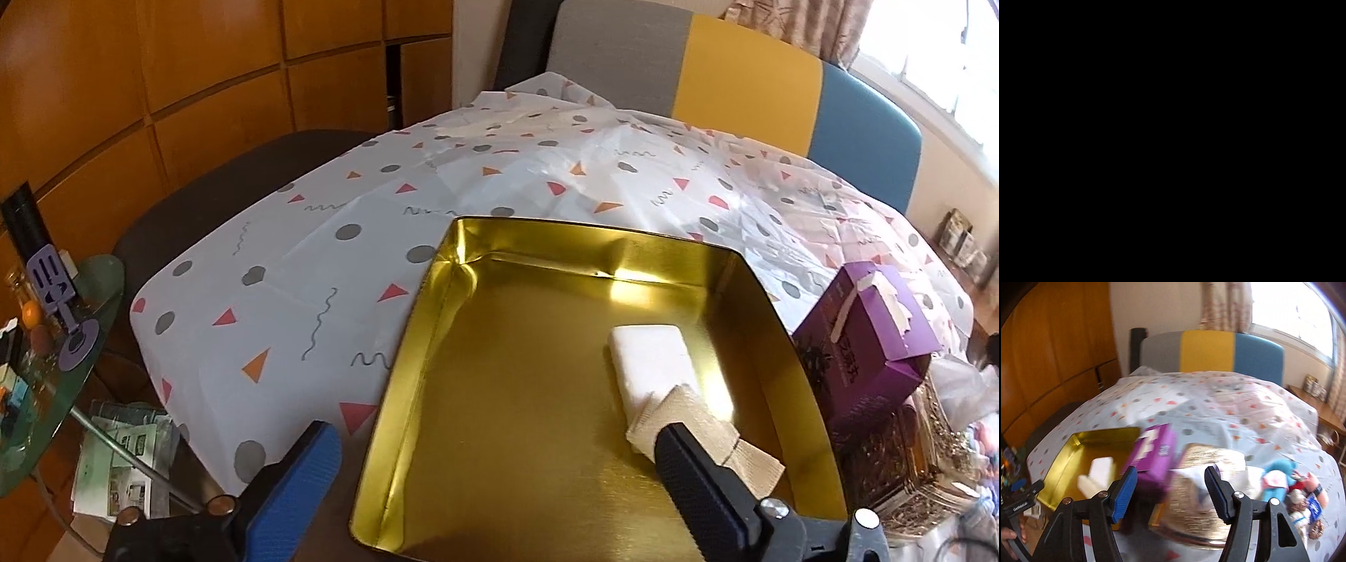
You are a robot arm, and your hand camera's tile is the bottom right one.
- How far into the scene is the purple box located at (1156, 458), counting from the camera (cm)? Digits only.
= 17.1
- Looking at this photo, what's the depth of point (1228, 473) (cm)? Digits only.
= 17.9
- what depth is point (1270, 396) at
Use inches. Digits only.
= 18.3
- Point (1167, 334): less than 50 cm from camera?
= nope
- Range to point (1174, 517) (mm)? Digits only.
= 141
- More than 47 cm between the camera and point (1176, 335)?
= yep
